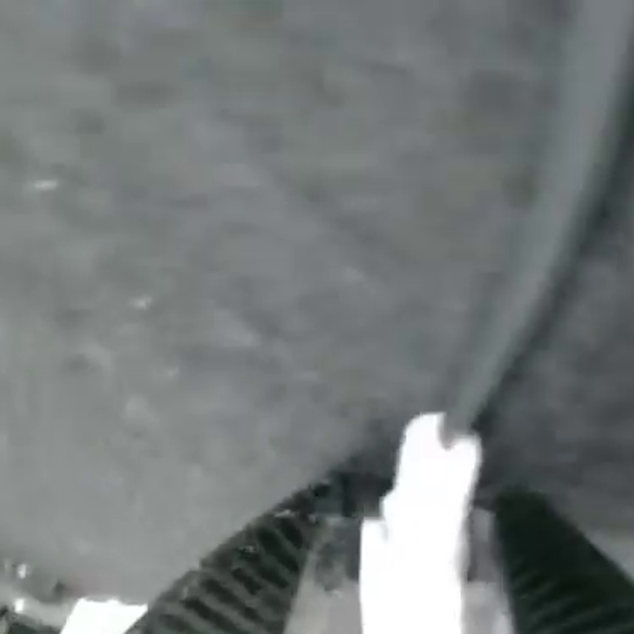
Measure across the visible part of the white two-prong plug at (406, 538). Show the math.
Actual span ~ 1.7 cm
Opposite edges: (360, 535), (465, 544)
Span in pixels = sqrt((465 - 360)**2 + (544 - 535)**2) = 105 px
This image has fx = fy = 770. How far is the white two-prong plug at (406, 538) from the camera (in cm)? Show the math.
Depth = focal length * actual span / span in pixels = 770 * 1.7 / 105 = 12.5 cm
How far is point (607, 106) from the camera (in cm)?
6.6
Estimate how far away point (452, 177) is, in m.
0.08
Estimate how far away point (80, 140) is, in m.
0.09
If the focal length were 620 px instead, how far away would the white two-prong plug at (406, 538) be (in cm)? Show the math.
Depth = focal length * actual span / span in pixels = 620 * 1.7 / 105 = 10.0 cm
